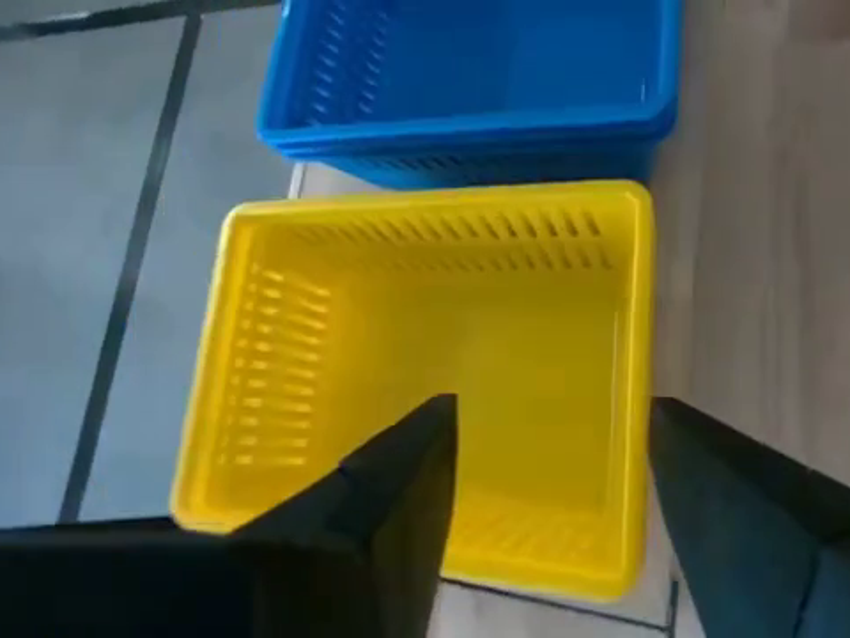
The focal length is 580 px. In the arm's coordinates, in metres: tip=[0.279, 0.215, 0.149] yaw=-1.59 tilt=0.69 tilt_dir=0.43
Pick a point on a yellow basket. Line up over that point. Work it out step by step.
Yellow basket: pixel (395, 298)
Where the gripper would land: (660, 454)
Offset right in the image ≈ -0.110 m
Offset up in the image ≈ 0.071 m
Image right, in the arm's axes = (cos(yaw), sin(yaw)) = (cos(-1.59), sin(-1.59)) = (-0.019, -1.000)
Image up, in the arm's axes = (-sin(yaw), cos(yaw)) = (1.000, -0.019)
Move = offset right * image right + offset up * image up = -0.110 * (-0.019, -1.000) + 0.071 * (1.000, -0.019) = (0.073, 0.109) m
Target = tip + move = (0.279, 0.215) + (0.073, 0.109) = (0.352, 0.324) m
Length of the move = sqrt(0.073^2 + 0.109^2) = 0.131 m
Lined up before moving (within 0.02 m)? 0.131 >= 0.02, so no
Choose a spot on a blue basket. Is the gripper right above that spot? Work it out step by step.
Blue basket: pixel (431, 94)
Where the gripper would land: (660, 454)
Offset right in the image ≈ -0.093 m
Offset up in the image ≈ 0.174 m
Image right, in the arm's axes = (cos(yaw), sin(yaw)) = (cos(-1.59), sin(-1.59)) = (-0.019, -1.000)
Image up, in the arm's axes = (-sin(yaw), cos(yaw)) = (1.000, -0.019)
Move = offset right * image right + offset up * image up = -0.093 * (-0.019, -1.000) + 0.174 * (1.000, -0.019) = (0.176, 0.090) m
Target = tip + move = (0.279, 0.215) + (0.176, 0.090) = (0.455, 0.305) m
Length of the move = sqrt(0.176^2 + 0.090^2) = 0.198 m
Lined up (within 0.02 m)? 0.198 >= 0.02, so no
